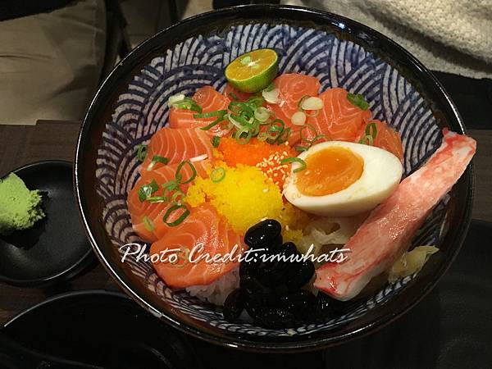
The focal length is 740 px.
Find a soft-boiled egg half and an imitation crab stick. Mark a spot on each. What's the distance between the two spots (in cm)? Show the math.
Soft-boiled egg half: pixel (343, 179), depth ~ 34.1 cm
Imitation crab stick: pixel (396, 220), depth ~ 32.2 cm
Difference across the image ~ 2.8 cm
Depth difference = 34.1 - 32.2 = 1.9 cm
Distance = sqrt(difference across the image**2 + depth difference**2) = sqrt(2.8**2 + 1.9**2) = 3.4 cm
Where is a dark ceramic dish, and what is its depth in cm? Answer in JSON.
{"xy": [207, 64], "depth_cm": 38.7}
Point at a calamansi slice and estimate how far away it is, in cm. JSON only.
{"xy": [252, 70], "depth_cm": 37.9}
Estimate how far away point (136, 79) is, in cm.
36.5
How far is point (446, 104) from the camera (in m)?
0.340
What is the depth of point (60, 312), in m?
0.340
